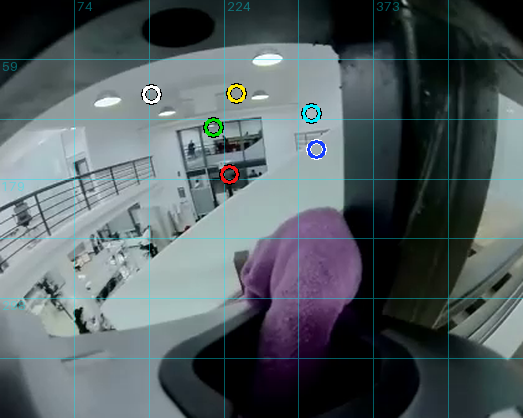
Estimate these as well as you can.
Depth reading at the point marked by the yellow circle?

The estimated depth of the point marked by the yellow circle from the camera is 6.06 m.

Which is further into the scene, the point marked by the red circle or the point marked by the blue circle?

Of the pair the point marked by the red circle and the point marked by the blue circle, the one farther out is the point marked by the red circle.

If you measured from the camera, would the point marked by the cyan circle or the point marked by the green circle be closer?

Of the two, the point marked by the cyan circle and the point marked by the green circle, the one nearest the camera is the point marked by the cyan circle.

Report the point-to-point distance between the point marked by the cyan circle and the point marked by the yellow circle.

From the point marked by the cyan circle to the point marked by the yellow circle it is 2.82 m.

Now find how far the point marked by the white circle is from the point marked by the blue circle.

The Euclidean distance from the point marked by the blue circle to the point marked by the white circle measures 6.73 m.

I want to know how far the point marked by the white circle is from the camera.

From the lens, the point marked by the white circle is about 5.50 m away.

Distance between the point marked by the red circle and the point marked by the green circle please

In the real scene, the point marked by the red circle and the point marked by the green circle are separated by 2.01 m, point to point.

